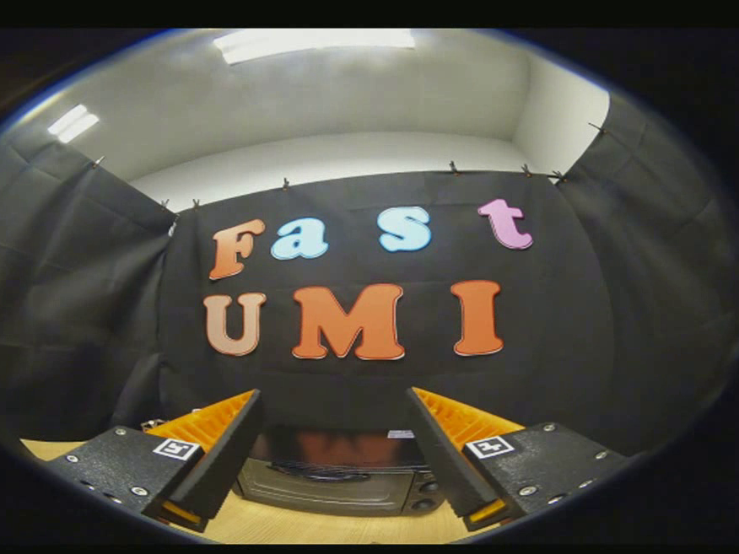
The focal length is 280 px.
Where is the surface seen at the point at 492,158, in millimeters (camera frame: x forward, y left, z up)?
(2081, -1123, 1230)

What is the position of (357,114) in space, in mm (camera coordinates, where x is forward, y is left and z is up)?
(2036, 54, 1660)

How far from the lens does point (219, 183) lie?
1978 mm

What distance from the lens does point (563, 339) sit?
31.90 inches

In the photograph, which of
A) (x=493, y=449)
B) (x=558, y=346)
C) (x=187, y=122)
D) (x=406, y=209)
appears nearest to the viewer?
(x=493, y=449)

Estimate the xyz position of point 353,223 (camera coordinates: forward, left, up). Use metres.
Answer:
(1.068, 0.058, 0.245)

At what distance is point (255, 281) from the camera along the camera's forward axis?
3.432 feet

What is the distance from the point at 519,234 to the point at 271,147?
7.199 ft

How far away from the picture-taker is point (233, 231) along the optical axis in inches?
45.52

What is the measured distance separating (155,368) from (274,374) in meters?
0.649

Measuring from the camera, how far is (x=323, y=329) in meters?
0.942

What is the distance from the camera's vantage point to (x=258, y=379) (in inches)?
35.90

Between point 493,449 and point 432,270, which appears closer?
point 493,449

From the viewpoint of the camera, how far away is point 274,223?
1.128 meters

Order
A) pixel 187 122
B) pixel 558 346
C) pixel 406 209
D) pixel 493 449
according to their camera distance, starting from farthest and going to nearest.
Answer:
1. pixel 187 122
2. pixel 406 209
3. pixel 558 346
4. pixel 493 449

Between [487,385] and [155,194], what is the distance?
308.0 cm

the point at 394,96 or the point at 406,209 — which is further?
the point at 394,96

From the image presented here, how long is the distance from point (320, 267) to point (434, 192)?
0.585m

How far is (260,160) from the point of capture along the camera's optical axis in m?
2.062

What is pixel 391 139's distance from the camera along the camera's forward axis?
7.029 ft

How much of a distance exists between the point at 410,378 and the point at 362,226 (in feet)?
2.172

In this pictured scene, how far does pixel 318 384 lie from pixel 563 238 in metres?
1.170
